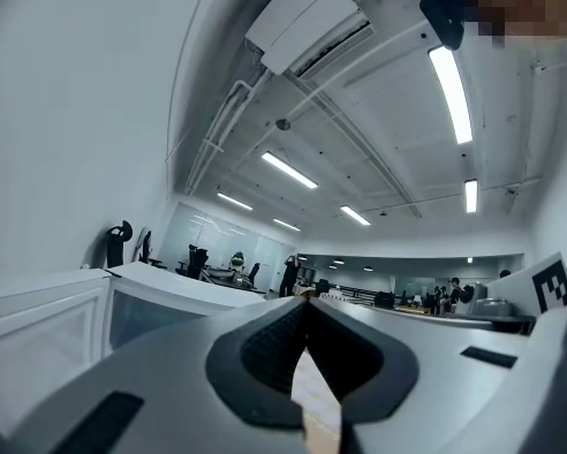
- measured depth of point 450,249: 3.44 m.
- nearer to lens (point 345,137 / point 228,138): Point 345,137.
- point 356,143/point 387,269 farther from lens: Point 387,269.
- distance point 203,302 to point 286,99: 3.03 m.
